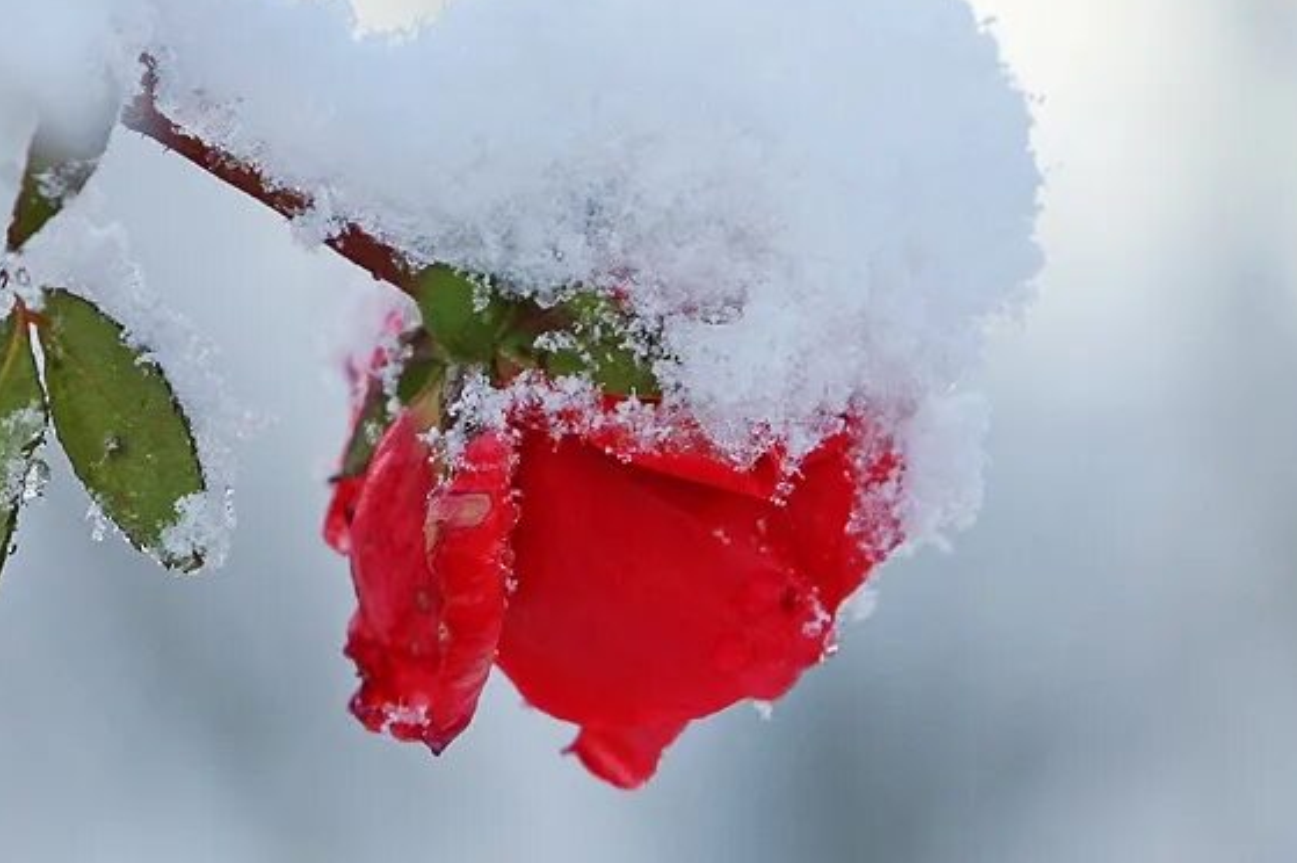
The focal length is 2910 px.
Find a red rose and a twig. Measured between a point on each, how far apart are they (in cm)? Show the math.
Red rose: pixel (599, 576), depth ≈ 27.8 cm
Twig: pixel (261, 186), depth ≈ 25.5 cm
Offset across the image ≈ 4.7 cm
Depth offset = 27.8 - 25.5 = 2.3 cm
Straight-line distance = √(offset across the image² + depth offset²) = √(4.7² + 2.3²) = 5.2 cm
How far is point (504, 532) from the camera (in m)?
0.271
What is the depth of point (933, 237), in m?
0.270
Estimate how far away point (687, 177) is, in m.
0.262
